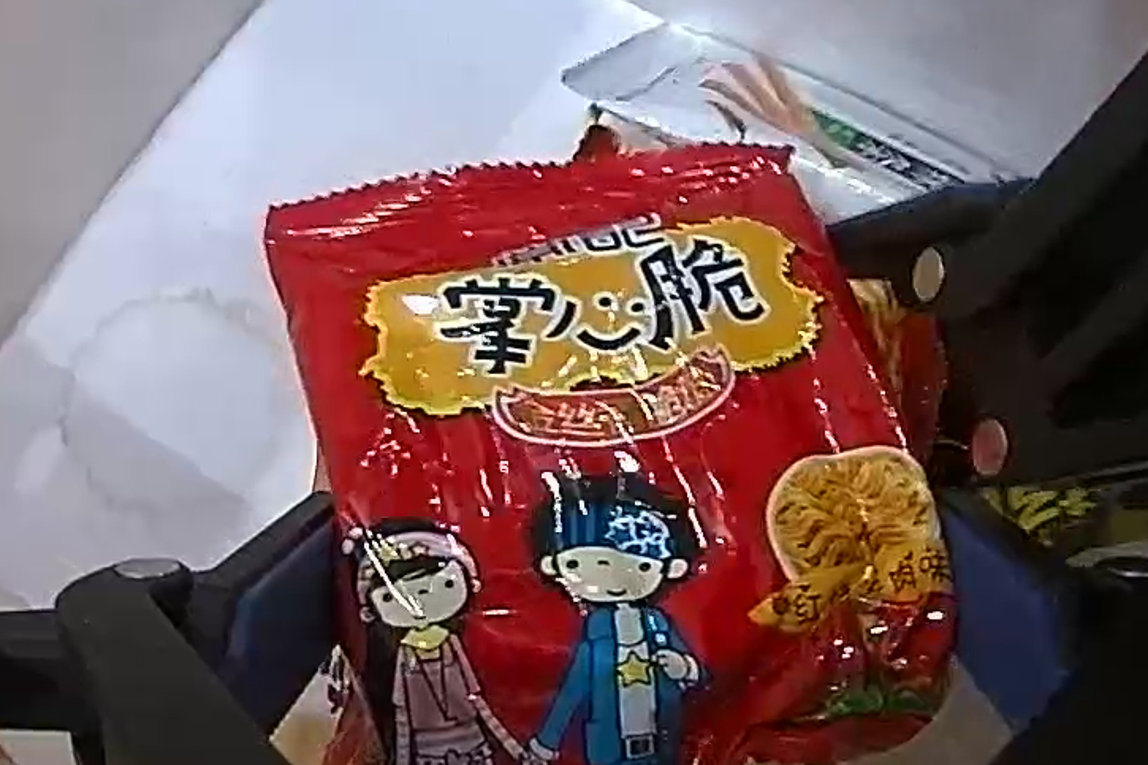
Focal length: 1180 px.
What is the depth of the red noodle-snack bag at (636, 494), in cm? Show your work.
Real size ~ 6.6 cm
Endpoints: (335, 531), (920, 461)
Size in the image = sqrt((920 - 335)**2 + (531 - 461)**2) = 589 px
Depth = focal length * real size / size in the image = 1180 * 6.6 / 589 = 13.2 cm
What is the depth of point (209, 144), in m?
0.28
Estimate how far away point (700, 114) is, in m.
0.24
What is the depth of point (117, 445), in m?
0.24
